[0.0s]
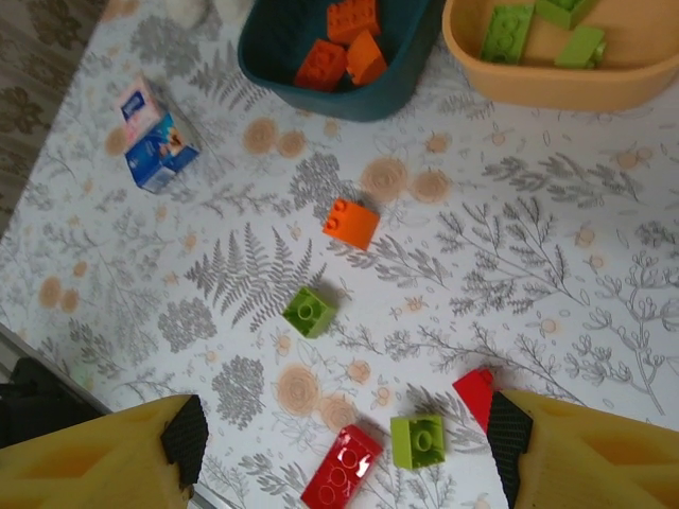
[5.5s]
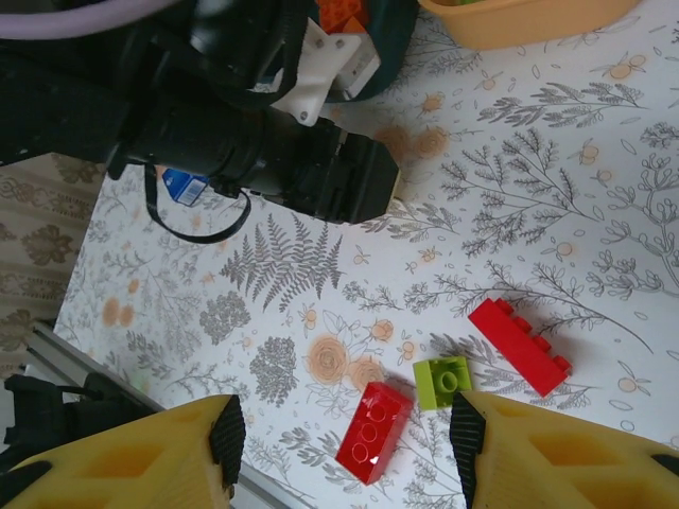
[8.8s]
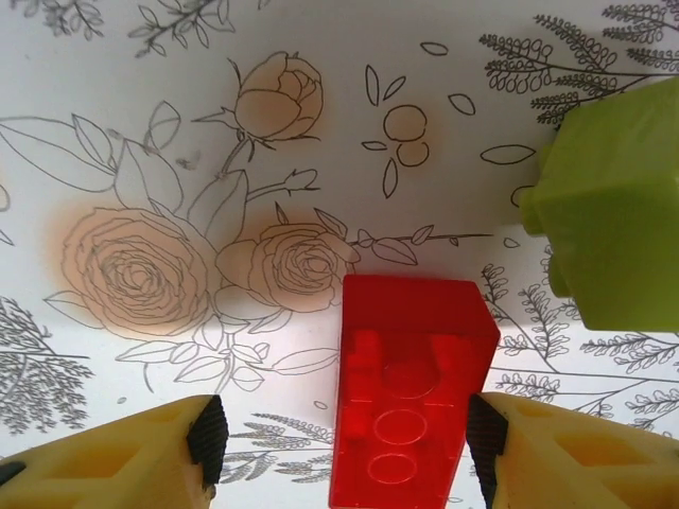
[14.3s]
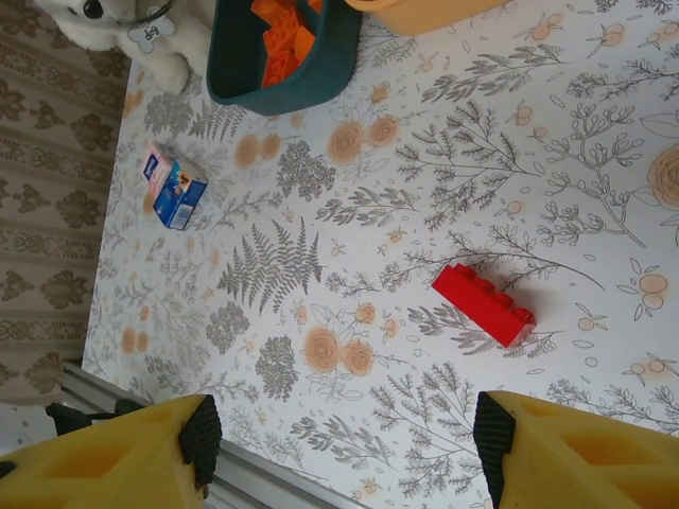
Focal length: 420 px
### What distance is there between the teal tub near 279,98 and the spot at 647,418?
About 37 cm.

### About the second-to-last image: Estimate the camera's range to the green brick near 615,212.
About 6 cm.

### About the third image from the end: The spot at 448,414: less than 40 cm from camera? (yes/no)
Yes.

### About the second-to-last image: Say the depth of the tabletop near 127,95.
About 8 cm.

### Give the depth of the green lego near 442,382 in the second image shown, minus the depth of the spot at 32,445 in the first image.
21 cm.

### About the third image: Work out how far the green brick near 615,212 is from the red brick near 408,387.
About 5 cm.

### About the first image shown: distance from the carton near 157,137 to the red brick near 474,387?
About 39 cm.

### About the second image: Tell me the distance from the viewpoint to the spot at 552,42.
About 31 cm.

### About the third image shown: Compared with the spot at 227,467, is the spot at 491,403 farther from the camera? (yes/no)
No.

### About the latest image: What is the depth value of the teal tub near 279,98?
About 39 cm.

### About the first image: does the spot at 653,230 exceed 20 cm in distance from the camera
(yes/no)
Yes.

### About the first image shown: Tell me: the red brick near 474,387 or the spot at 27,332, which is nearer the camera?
The red brick near 474,387.

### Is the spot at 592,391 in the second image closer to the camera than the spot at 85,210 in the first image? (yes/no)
Yes.

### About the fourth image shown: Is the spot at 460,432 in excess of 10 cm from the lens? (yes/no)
Yes.

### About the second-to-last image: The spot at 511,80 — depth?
About 8 cm.

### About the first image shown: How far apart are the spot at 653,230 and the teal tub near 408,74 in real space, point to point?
About 21 cm.

